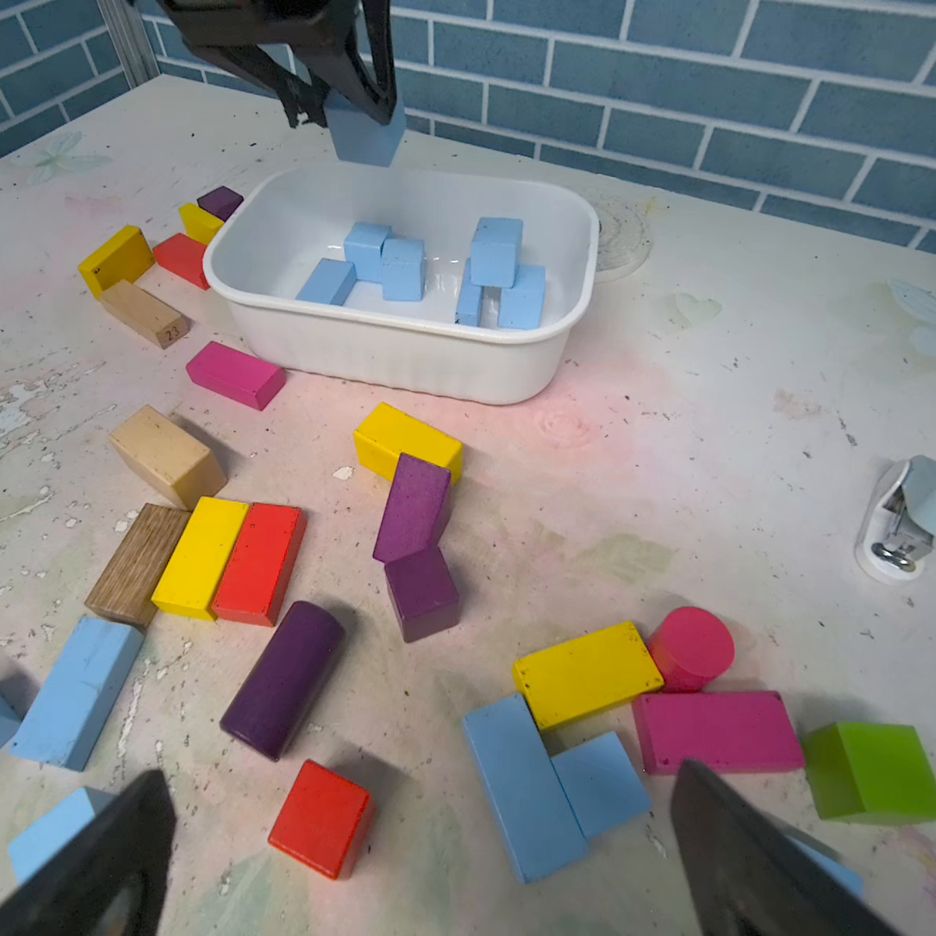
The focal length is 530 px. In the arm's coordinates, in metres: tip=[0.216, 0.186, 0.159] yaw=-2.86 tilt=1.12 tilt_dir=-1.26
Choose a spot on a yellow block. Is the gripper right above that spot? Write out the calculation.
Yellow block: pixel (597, 671)
Where the gripper would land: (429, 861)
Error right in the image ≈ 0.076 m
Error up in the image ≈ 0.066 m
Image right, in the arm's axes = (cos(yaw), sin(yaw)) = (cos(-2.86), sin(-2.86)) = (-0.961, -0.278)
Image up, in the arm's axes = (-sin(yaw), cos(yaw)) = (0.278, -0.961)
Move = error right * image right + error up * image up = 0.076 * (-0.961, -0.278) + 0.066 * (0.278, -0.961) = (-0.055, -0.085) m
New position = tip + move = (0.216, 0.186) + (-0.055, -0.085) = (0.161, 0.101) m
Distance to move = sqrt((-0.055)^2 + (-0.085)^2) = 0.101 m
Lined up (within 0.02 m)? 0.101 >= 0.02, so no
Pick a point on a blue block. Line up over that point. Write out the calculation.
Blue block: pixel (55, 739)
Where the gripper would land: (429, 861)
Error right in the image ≈ -0.162 m
Error up in the image ≈ 0.038 m
Image right, in the arm's axes = (cos(yaw), sin(yaw)) = (cos(-2.86), sin(-2.86)) = (-0.961, -0.278)
Image up, in the arm's axes = (-sin(yaw), cos(yaw)) = (0.278, -0.961)
Move = error right * image right + error up * image up = -0.162 * (-0.961, -0.278) + 0.038 * (0.278, -0.961) = (0.166, 0.009) m
New position = tip + move = (0.216, 0.186) + (0.166, 0.009) = (0.382, 0.195) m
Distance to move = sqrt(0.166^2 + 0.009^2) = 0.166 m
Already lined up (within 0.02 m)? 0.166 >= 0.02, so no
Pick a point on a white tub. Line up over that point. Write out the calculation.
White tub: pixel (373, 339)
Where the gripper would land: (429, 861)
Error right in the image ≈ -0.030 m
Error up in the image ≈ 0.243 m
Image right, in the arm's axes = (cos(yaw), sin(yaw)) = (cos(-2.86), sin(-2.86)) = (-0.961, -0.278)
Image up, in the arm's axes = (-sin(yaw), cos(yaw)) = (0.278, -0.961)
Move = error right * image right + error up * image up = -0.030 * (-0.961, -0.278) + 0.243 * (0.278, -0.961) = (0.096, -0.225) m
New position = tip + move = (0.216, 0.186) + (0.096, -0.225) = (0.312, -0.039) m
Distance to move = sqrt(0.096^2 + (-0.225)^2) = 0.245 m
Already lined up (within 0.02 m)? 0.245 >= 0.02, so no
